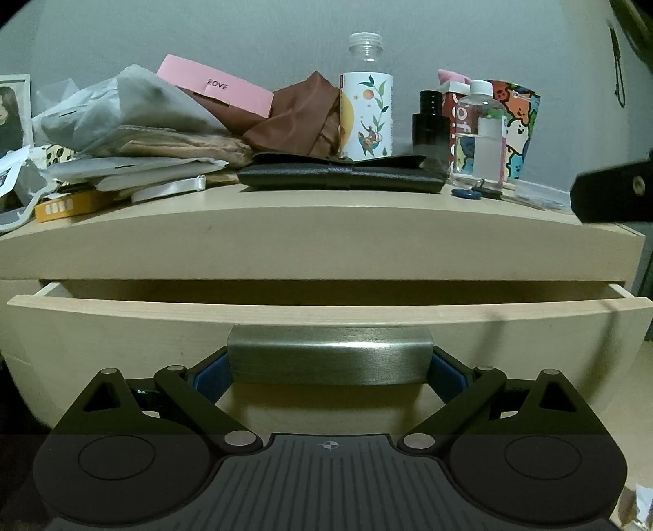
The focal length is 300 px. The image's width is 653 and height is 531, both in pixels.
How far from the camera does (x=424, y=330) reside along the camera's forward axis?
13.4cm

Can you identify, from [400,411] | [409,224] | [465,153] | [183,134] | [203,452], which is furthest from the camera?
[465,153]

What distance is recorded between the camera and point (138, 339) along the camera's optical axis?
0.474 ft

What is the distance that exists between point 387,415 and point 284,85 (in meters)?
0.550

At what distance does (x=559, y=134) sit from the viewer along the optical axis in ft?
1.582

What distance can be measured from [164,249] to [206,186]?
11.7 cm

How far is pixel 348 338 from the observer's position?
0.420 ft

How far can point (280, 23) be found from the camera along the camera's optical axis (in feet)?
1.354

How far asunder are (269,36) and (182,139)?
387mm

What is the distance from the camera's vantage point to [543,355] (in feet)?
0.490

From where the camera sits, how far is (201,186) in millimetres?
254

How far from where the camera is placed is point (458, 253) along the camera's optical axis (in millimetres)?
181

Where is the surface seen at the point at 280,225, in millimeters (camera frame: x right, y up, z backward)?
(-29, 33, -175)

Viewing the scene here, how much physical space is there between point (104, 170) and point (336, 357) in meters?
0.218

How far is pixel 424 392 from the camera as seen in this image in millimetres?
148

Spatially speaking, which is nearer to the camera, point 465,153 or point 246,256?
point 246,256

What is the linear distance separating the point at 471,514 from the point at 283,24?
655 millimetres

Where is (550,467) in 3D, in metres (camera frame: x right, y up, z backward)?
(0.045, -0.038, -0.041)

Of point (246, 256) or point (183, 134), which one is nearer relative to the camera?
point (246, 256)

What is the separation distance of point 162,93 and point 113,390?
0.223 metres

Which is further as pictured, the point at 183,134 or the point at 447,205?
the point at 183,134

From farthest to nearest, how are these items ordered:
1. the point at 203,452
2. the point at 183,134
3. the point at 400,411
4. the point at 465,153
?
1. the point at 465,153
2. the point at 183,134
3. the point at 400,411
4. the point at 203,452

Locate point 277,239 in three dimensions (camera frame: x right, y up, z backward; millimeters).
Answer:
(-32, 25, -178)
